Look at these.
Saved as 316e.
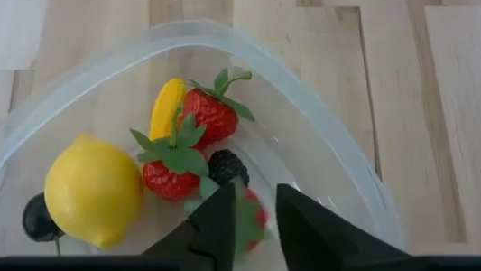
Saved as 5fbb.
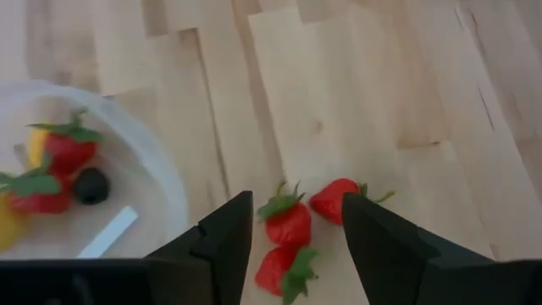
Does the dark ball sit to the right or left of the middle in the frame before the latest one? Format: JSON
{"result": "left"}
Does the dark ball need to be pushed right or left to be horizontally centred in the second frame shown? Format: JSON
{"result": "right"}
